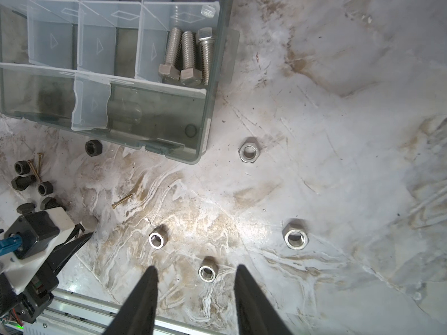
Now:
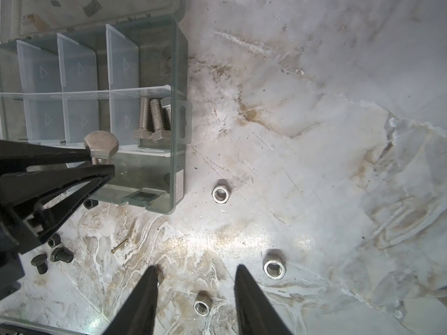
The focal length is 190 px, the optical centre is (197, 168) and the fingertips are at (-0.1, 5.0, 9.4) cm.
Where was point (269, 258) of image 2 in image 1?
[291, 227]
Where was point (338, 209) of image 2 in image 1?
[377, 181]
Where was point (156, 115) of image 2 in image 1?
[187, 50]
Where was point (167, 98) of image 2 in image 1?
[205, 29]
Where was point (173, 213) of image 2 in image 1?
[194, 166]
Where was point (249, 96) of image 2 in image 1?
[301, 42]
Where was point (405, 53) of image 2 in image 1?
out of view
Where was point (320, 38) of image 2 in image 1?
out of view
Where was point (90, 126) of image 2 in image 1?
[105, 57]
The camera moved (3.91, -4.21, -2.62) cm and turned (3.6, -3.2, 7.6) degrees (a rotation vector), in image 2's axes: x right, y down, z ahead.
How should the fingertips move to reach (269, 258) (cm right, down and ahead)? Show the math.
In image 1: (291, 227)
Lens distortion: small
With the camera's turn undone = (291, 227) rotated by (-3.6, 3.2, -7.6) degrees = (315, 228)
Disparity in x = 315 − 269 = 46 px
Pixels from centre = 315 − 197 = 118 px
Depth = (focal length × move right − pixels from centre × move ahead) / disparity = (190 × 3.91 − 118 × (-2.62)) / 46 = (742.9 − (-309.16)) / 46 = 1052.06 / 46 = 22.9 cm
Right of the camera ≈ 8.7 cm
Down from the camera ≈ 10.2 cm
From the fingertips = (right, down, depth) − fingertips = (8.7, 10.2, 22.9) − (-0.1, 5.0, 9.4) = (8.8, 5.2, 13.5) cm
Would closing now pinch that exact spot? no
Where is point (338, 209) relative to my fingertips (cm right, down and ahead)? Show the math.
In image 1: (377, 181)
Lens distortion: small
With the camera's turn undone = (377, 181) rotated by (-3.6, 3.2, -7.6) degrees = (400, 168)
Disparity in x = 400 − 338 = 62 px
Pixels from centre = 400 − 197 = 203 px
Depth = (focal length × move right − pixels from centre × move ahead) / disparity = (190 × 3.91 − 203 × (-2.62)) / 62 = (742.9 − (-531.86)) / 62 = 1274.76 / 62 = 20.6 cm
Right of the camera ≈ 15.4 cm
Down from the camera ≈ 4.2 cm
From the fingertips = (right, down, depth) − fingertips = (15.4, 4.2, 20.6) − (-0.1, 5.0, 9.4) = (15.5, -0.8, 11.2) cm
Would closing now pinch that exact spot? no
